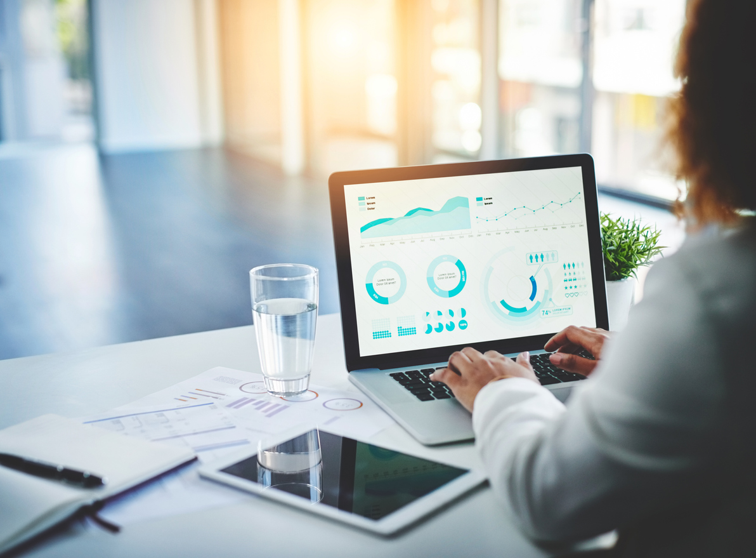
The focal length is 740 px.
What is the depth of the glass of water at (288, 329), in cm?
96.5
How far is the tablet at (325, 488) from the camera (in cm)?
73.0
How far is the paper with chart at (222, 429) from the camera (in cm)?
87.9
